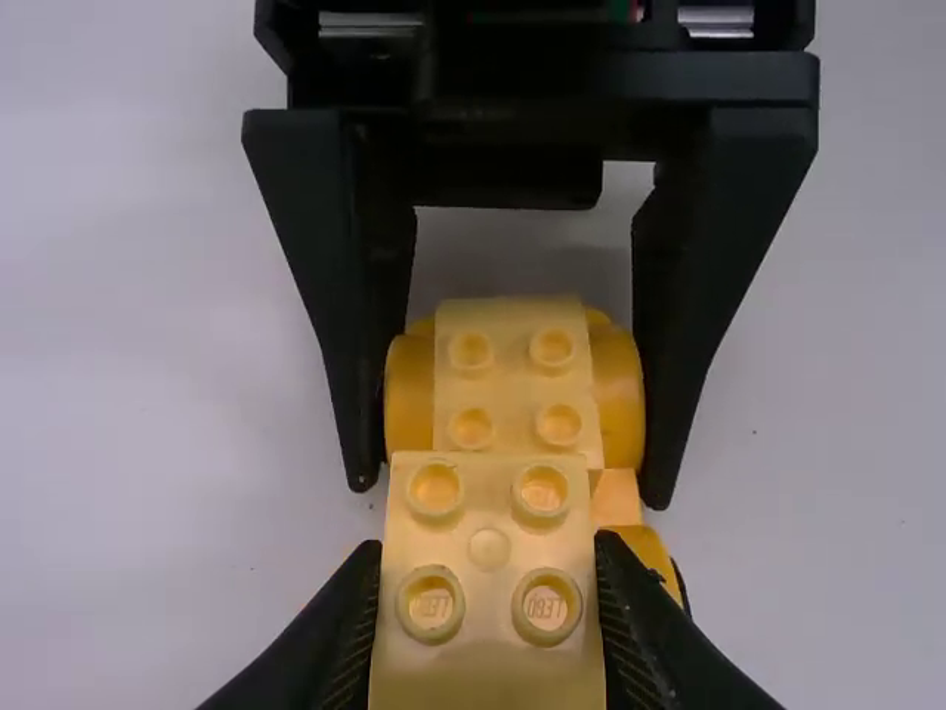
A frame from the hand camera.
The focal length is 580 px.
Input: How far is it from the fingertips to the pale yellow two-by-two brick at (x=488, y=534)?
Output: roughly 10 millimetres
